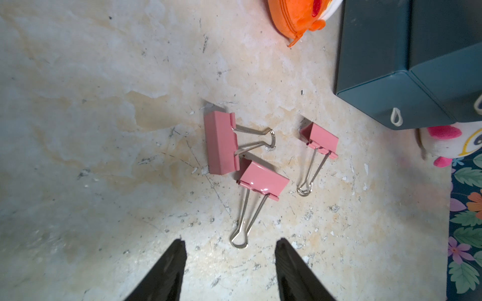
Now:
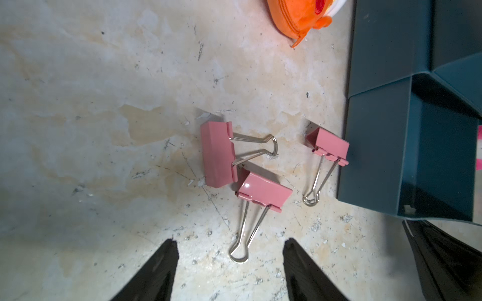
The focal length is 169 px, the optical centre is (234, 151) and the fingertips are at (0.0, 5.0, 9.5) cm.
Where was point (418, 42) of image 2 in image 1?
[398, 44]
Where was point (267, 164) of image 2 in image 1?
[266, 155]
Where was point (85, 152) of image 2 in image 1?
[90, 136]
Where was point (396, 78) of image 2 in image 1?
[378, 76]
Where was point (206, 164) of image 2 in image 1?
[210, 152]
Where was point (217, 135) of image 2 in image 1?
[221, 124]
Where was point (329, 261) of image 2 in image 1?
[320, 248]
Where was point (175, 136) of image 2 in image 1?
[180, 124]
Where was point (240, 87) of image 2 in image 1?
[242, 81]
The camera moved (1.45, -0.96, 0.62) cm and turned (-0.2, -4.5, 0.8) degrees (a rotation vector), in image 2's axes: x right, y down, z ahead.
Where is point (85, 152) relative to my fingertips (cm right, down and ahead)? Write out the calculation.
In image 1: (90, 136)
Lens distortion: small
Without the rotation = (90, 136) rotated by (0.2, 4.5, -0.8) degrees = (111, 138)
Parallax in x = 111 - 85 = 26 px
Pixels from centre = 111 - 234 = -123 px
Depth = (focal length · move right - pixels from centre · move ahead) / parallax = (169 · 1.45 - (-123) · 0.62) / 26 = (245.05 - (-76.26)) / 26 = 321.31 / 26 = 12.4 cm
Right of the camera = (x - centre x) · depth / focal length = (85 - 234) · 12.4 / 169 = -10.9 cm
Down from the camera = (y - centre y) · depth / focal length = (152 - 151) · 12.4 / 169 = 0.1 cm
Offset = (right, down, depth) - fingertips = (-10.9, 0.1, 12.4) - (0.0, 5.0, 9.5) = (-10.9, -4.9, 2.9) cm
Between the fingers? no
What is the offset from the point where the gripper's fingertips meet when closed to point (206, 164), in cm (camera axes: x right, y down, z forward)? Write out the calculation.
In image 1: (210, 152)
Lens distortion: small
Without the rotation = (210, 152) rotated by (0.2, 4.5, -0.8) degrees = (223, 152)
Parallax in x = 223 - 206 = 17 px
Pixels from centre = 223 - 234 = -11 px
Depth = (focal length · move right - pixels from centre · move ahead) / parallax = (169 · 1.45 - (-11) · 0.62) / 17 = (245.05 - (-6.82)) / 17 = 251.87 / 17 = 14.8 cm
Right of the camera = (x - centre x) · depth / focal length = (206 - 234) · 14.8 / 169 = -2.5 cm
Down from the camera = (y - centre y) · depth / focal length = (164 - 151) · 14.8 / 169 = 1.1 cm
Offset = (right, down, depth) - fingertips = (-2.5, 1.1, 14.8) - (0.0, 5.0, 9.5) = (-2.5, -3.9, 5.3) cm
Between the fingers? no
